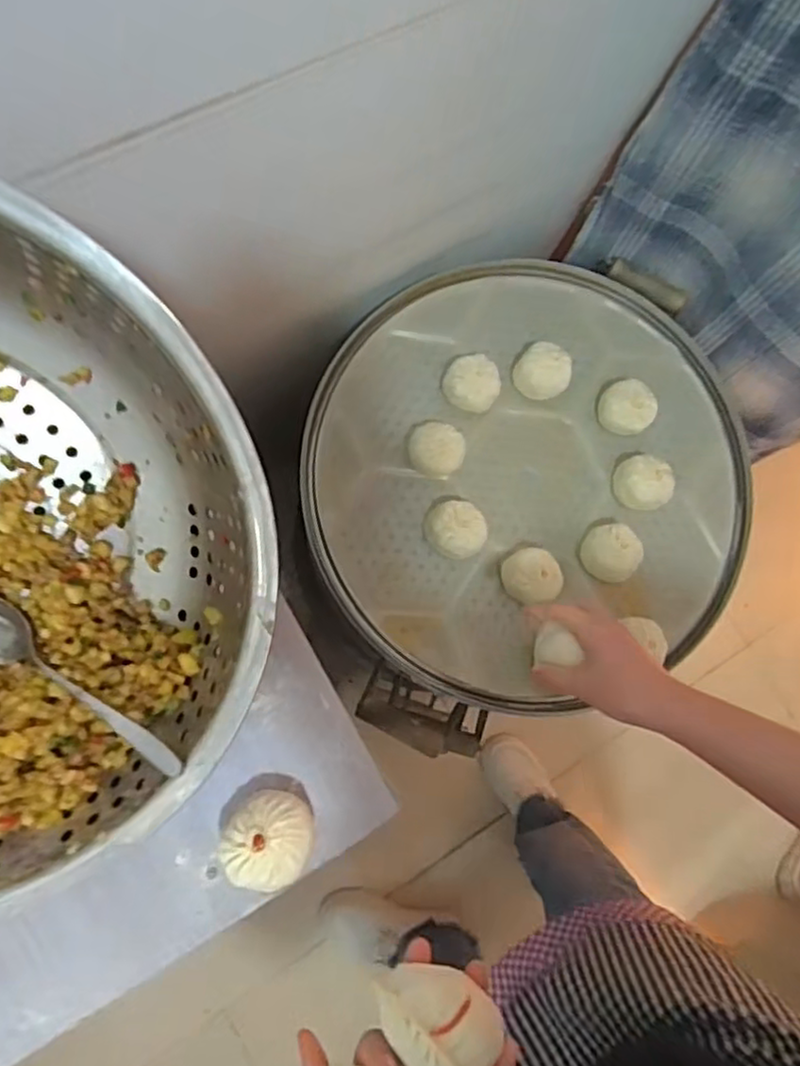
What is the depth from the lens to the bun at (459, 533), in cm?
76.2
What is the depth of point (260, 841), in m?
0.451
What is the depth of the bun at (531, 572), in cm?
75.5
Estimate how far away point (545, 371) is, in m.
0.771
